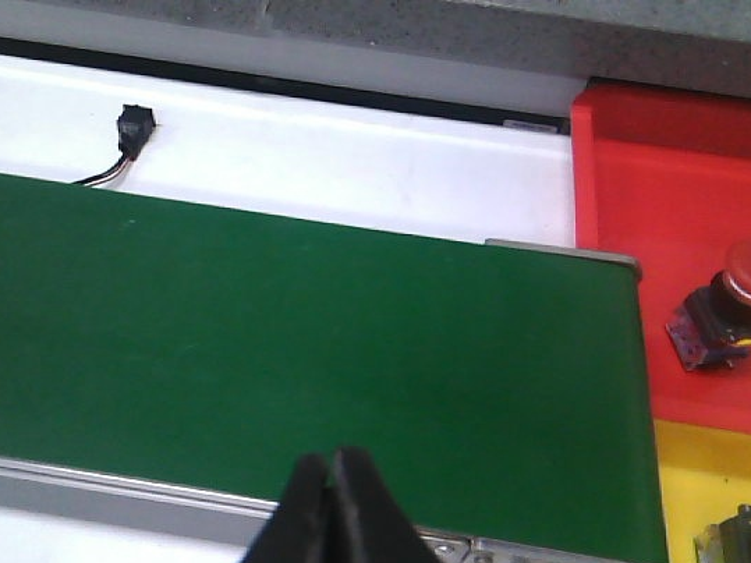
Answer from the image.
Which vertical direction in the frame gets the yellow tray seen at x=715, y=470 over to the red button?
Up.

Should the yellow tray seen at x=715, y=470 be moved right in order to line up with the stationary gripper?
No.

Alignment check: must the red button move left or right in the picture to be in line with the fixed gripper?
Left.

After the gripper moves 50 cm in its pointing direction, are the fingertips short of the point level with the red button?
No.

